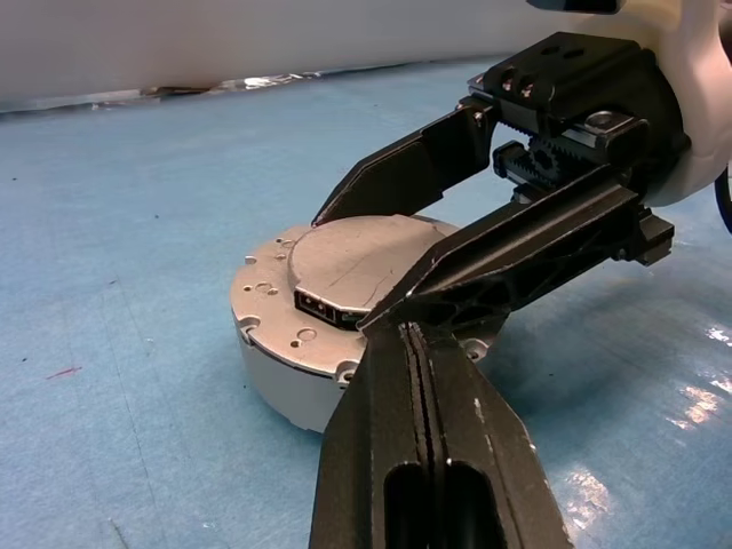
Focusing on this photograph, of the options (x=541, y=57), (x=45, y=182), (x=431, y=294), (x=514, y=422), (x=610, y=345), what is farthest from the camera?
(x=45, y=182)

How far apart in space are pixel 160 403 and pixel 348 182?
99 millimetres

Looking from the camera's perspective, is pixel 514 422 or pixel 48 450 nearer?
pixel 514 422

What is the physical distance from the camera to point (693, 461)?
13.1 cm

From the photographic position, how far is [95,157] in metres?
0.353

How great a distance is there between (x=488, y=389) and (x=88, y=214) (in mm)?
282

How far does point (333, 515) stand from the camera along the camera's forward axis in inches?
2.20

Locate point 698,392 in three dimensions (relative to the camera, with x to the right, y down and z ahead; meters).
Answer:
(0.115, 0.041, 0.154)

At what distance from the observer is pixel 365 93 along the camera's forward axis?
0.536 metres

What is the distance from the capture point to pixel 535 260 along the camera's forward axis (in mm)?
105

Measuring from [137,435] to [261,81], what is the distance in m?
0.528

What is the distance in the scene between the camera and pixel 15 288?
0.688 ft

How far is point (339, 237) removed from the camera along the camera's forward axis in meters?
0.149

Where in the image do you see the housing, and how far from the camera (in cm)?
(281, 376), 12.0 cm

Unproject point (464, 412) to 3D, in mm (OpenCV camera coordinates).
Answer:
(15, 21, 68)

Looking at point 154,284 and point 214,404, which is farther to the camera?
point 154,284

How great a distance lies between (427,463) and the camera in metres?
0.061
